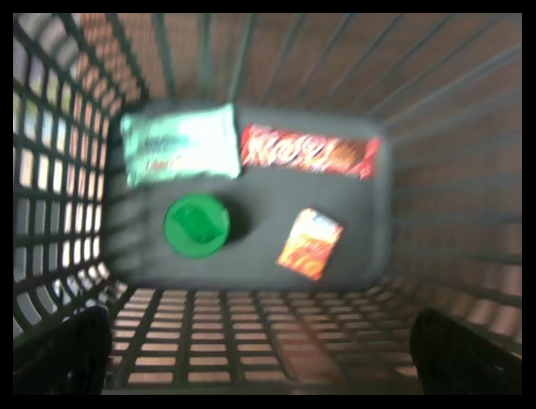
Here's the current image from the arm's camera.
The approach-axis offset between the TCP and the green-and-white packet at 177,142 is 13 inches.
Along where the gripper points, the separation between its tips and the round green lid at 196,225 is 9 inches.
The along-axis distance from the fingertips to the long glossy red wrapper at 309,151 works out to 14 inches.
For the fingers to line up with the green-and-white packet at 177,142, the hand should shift 4 inches to the left.
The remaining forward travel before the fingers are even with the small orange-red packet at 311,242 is 11 inches.
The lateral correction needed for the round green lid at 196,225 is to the left.
